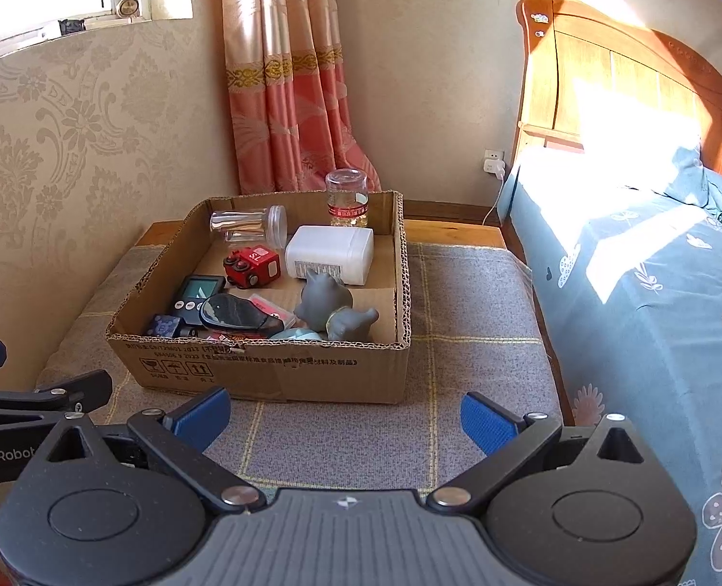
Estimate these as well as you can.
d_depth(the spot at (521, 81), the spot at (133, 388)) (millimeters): 842
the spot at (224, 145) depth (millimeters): 824
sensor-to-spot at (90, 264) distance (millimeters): 404
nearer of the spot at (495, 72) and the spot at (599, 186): spot at (599, 186)
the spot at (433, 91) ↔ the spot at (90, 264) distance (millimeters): 1286
